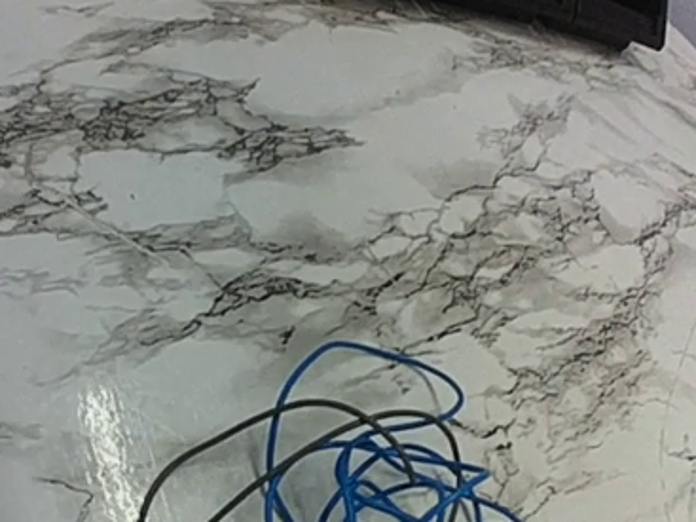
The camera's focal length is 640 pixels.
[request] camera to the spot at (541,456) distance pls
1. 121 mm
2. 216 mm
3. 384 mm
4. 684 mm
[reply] 2.
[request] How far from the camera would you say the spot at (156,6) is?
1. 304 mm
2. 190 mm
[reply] 1.
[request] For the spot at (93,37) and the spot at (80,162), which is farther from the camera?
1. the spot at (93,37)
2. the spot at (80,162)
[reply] 1.
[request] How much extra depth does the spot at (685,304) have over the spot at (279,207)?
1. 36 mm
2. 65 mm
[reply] 2.
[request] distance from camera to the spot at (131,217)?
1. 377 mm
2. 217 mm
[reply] 2.
